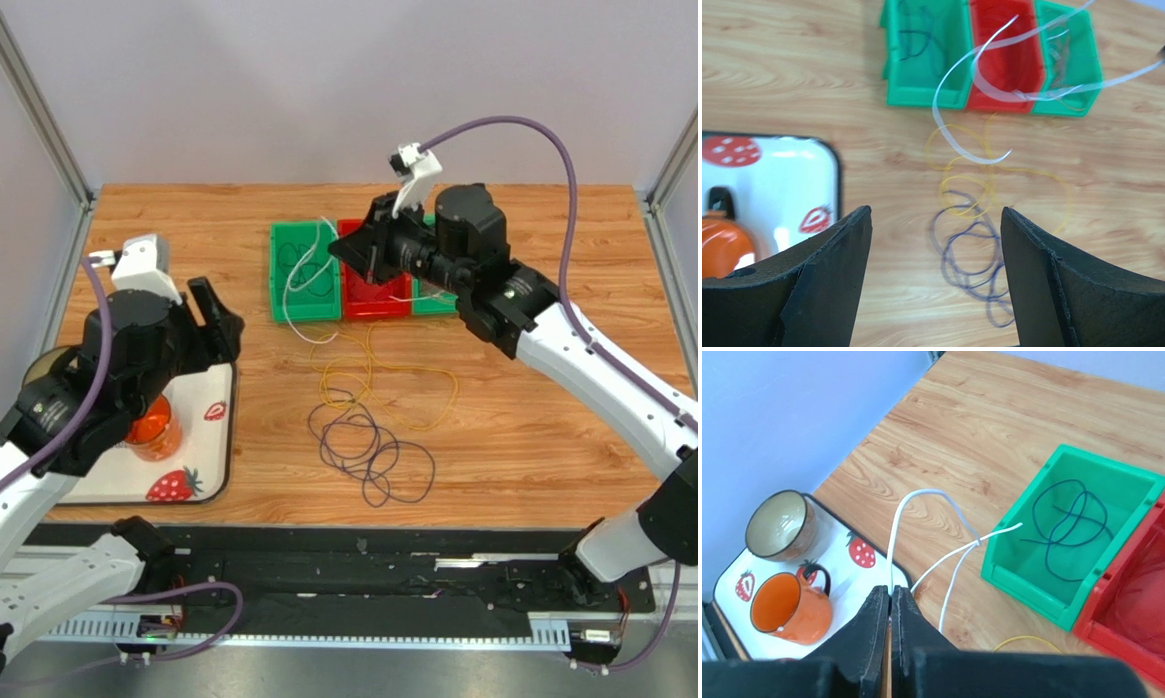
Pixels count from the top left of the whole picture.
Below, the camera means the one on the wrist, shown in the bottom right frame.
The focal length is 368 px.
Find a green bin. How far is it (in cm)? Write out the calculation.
Position in the image: (1025, 585)
Edges: (1018, 600), (1112, 460)
Size in the image = √((1112 − 1018)² + (600 − 460)²) = 169 px
True size ≈ 18.4 cm
Distance = focal length × true size ÷ size in the image = 368 × 18.4 ÷ 169 = 40.1 cm
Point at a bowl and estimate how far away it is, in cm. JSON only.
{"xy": [777, 526], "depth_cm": 65.8}
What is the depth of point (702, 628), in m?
0.68
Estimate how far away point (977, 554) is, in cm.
50.5
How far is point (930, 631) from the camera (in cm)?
9.6
